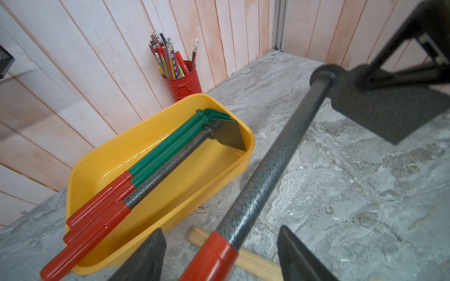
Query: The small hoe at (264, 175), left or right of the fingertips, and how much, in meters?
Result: right by 0.036 m
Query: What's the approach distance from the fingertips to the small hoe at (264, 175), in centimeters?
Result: 4.4 cm
